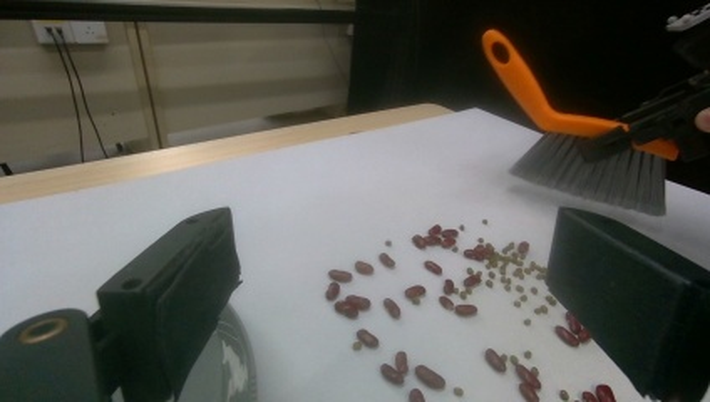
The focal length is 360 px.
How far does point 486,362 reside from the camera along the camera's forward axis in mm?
220

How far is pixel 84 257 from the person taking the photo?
10.26 inches

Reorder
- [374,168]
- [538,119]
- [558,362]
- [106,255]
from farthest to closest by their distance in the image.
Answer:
1. [374,168]
2. [538,119]
3. [106,255]
4. [558,362]

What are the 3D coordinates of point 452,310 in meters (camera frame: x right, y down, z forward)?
(0.068, 0.076, 0.252)

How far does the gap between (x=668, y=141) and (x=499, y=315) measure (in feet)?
0.72

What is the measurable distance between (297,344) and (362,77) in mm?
1476

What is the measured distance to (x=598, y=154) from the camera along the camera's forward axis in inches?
13.20

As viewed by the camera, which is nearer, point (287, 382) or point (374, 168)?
point (287, 382)

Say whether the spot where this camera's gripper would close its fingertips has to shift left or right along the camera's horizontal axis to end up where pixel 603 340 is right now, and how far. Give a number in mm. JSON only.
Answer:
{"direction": "right", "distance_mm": 43}

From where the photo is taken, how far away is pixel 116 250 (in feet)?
0.89

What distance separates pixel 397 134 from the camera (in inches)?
20.37

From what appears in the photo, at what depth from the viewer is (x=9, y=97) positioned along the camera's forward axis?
3.397 feet

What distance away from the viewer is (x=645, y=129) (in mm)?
307

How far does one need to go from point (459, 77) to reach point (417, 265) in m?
1.06

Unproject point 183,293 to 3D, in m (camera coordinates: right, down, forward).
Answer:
(-0.033, 0.018, 0.069)

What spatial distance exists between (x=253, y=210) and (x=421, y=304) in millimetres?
169

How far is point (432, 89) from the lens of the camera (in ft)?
4.40

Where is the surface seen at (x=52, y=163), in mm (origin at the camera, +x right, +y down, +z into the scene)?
(-986, -124, 1173)

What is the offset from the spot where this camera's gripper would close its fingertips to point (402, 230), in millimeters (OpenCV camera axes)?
(33, 19, 213)

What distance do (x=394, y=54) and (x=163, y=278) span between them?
1.49m

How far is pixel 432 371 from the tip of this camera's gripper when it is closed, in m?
0.14

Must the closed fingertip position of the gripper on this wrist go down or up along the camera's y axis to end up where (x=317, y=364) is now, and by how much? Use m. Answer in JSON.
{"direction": "down", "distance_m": 0.087}

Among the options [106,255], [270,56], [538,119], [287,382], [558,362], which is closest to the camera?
[287,382]

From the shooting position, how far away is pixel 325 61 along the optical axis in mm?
1678

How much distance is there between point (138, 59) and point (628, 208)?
4.605 feet

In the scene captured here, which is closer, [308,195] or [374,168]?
[308,195]

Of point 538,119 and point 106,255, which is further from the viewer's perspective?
point 538,119
